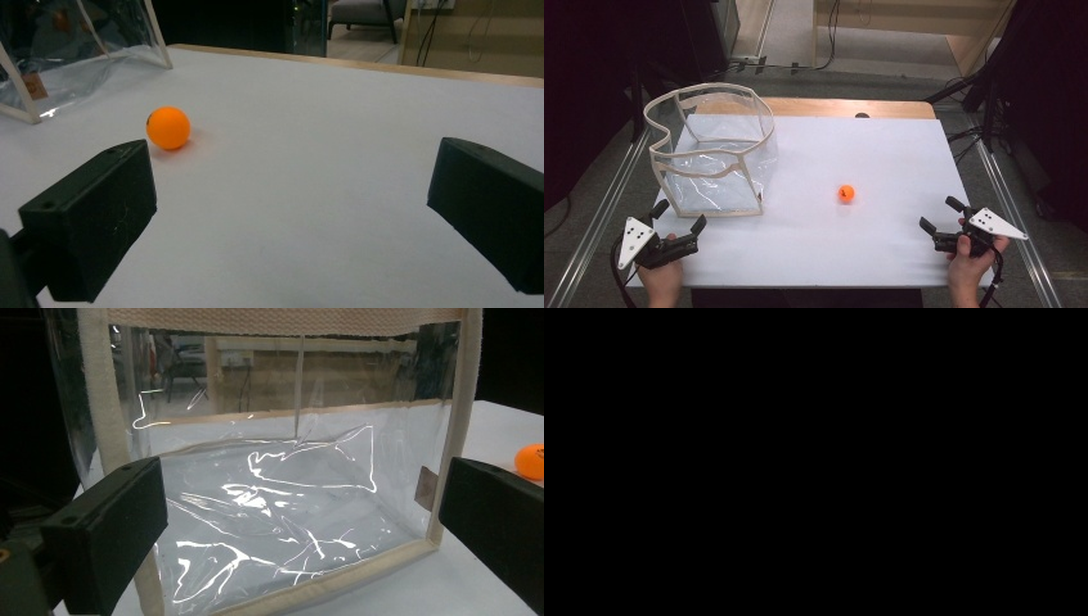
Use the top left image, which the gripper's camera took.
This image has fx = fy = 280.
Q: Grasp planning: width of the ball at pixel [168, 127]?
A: Approximately 3.8 centimeters.
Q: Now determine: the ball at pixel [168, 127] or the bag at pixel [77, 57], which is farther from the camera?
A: The bag.
